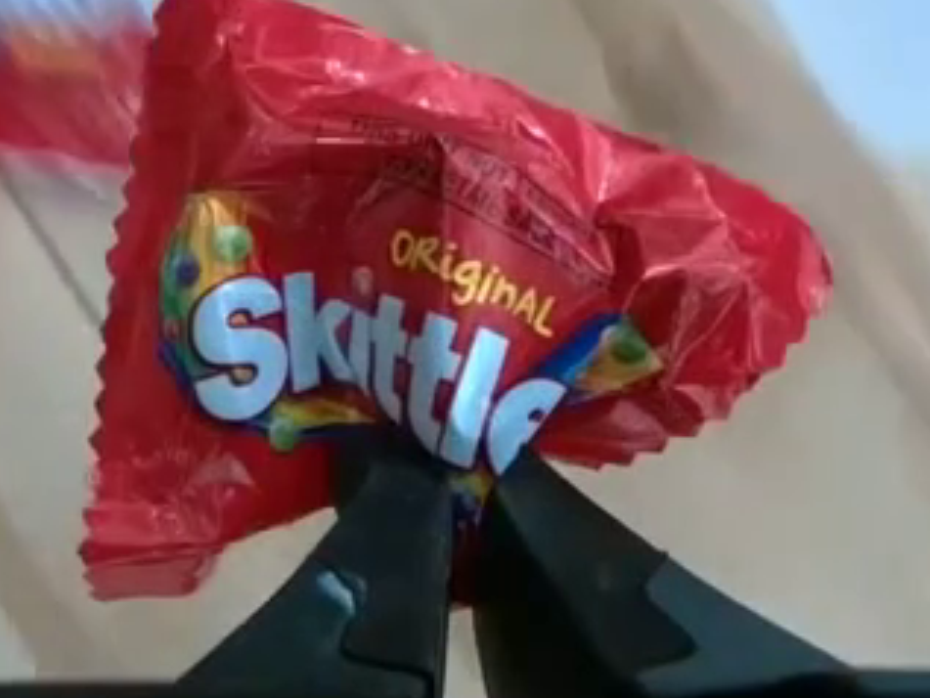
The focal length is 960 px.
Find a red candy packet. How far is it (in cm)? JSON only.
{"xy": [418, 256], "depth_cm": 9.6}
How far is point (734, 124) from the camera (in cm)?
19.2
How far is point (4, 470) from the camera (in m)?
0.188
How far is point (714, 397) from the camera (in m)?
0.102
